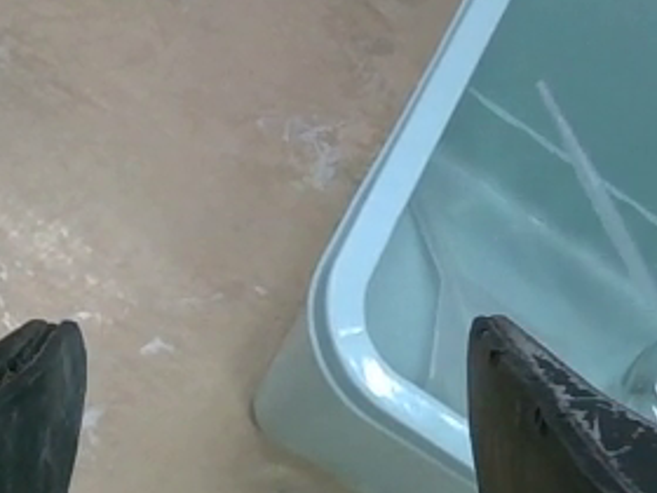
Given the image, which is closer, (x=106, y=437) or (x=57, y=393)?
(x=57, y=393)

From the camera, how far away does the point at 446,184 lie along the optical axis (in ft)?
1.569

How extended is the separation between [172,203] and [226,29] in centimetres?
9.4

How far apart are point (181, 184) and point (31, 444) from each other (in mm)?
314

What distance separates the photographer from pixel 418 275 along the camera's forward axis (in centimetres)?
45.6

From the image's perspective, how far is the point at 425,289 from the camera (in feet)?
1.492

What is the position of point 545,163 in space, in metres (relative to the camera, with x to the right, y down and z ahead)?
(0.101, -0.039, 0.470)

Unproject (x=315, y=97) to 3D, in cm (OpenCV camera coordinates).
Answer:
(-0.6, -7.0, 47.1)

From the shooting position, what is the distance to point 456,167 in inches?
18.93

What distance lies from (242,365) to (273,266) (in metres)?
0.045

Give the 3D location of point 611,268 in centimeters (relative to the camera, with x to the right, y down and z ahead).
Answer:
(13.9, 1.0, 50.1)

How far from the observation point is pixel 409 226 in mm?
462

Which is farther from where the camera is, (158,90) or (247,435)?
(158,90)

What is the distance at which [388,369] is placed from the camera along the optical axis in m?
0.269

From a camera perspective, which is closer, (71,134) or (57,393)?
(57,393)

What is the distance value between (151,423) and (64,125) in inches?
5.04

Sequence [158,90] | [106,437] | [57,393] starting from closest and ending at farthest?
[57,393] → [106,437] → [158,90]

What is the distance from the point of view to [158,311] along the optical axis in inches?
16.02

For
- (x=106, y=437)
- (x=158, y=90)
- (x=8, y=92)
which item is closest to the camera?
(x=106, y=437)

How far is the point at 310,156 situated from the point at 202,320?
0.311 feet

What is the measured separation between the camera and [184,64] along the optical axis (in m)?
0.450

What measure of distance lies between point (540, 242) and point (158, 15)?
21.0cm

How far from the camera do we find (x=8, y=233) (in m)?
0.394
